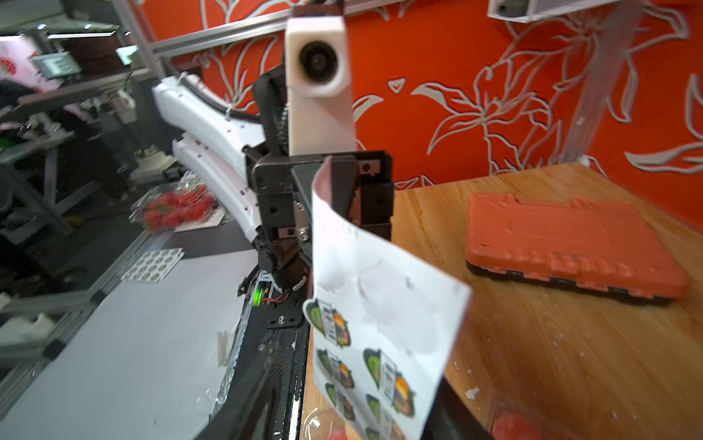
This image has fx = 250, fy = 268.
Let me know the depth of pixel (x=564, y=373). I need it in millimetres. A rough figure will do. 321
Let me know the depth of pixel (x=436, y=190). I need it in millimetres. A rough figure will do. 687
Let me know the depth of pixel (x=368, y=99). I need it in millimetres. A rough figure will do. 636
